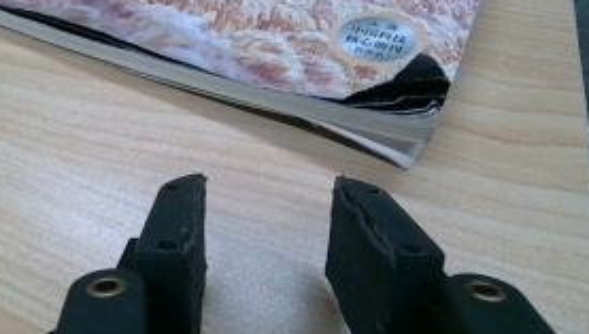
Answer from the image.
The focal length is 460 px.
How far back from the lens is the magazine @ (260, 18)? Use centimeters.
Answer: 15.7
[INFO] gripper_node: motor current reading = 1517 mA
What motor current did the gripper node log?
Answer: 1517 mA
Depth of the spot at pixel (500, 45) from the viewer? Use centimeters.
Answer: 18.1
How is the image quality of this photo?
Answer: The photo is low resolution and a bit soft, but the main things are still easy to make out.
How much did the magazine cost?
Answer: The photo can't tell me that.
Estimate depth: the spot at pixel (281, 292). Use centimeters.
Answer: 11.2
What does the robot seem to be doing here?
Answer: The open gripper seems to be approaching a magazine lying on a table, perhaps to grasp it.
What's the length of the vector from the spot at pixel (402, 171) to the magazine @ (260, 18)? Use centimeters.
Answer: 6.9
